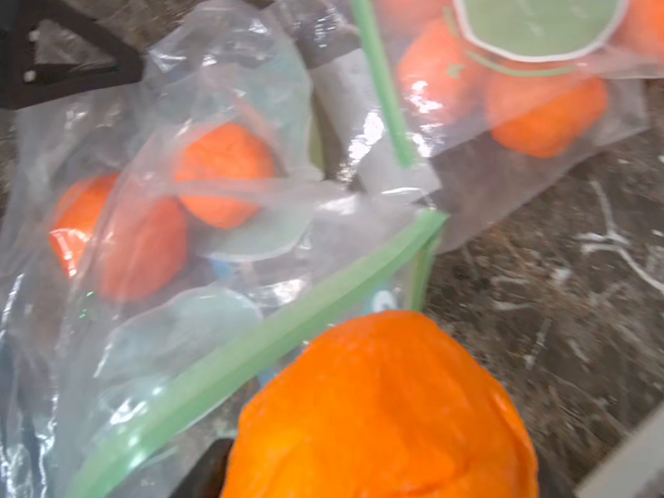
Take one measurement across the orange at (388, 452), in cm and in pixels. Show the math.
Real size: about 5.8 cm
Edges: (231, 452), (534, 452)
Size in the image = 534 - 231 = 303 px
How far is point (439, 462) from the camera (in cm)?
6.8
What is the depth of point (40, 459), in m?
0.257
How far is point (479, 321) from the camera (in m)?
0.275
